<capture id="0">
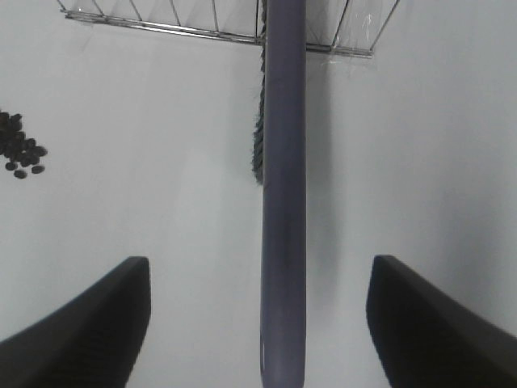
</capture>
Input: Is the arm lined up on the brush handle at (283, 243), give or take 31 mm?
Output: no
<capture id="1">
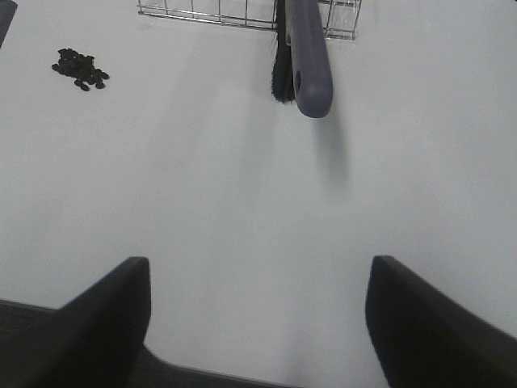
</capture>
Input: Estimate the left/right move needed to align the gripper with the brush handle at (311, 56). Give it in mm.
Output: right: 45
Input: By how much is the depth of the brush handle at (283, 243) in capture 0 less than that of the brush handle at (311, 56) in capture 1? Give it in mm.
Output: 65
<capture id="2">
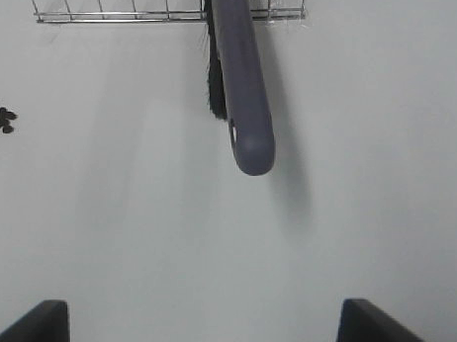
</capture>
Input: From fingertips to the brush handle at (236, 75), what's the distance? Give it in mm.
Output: 244
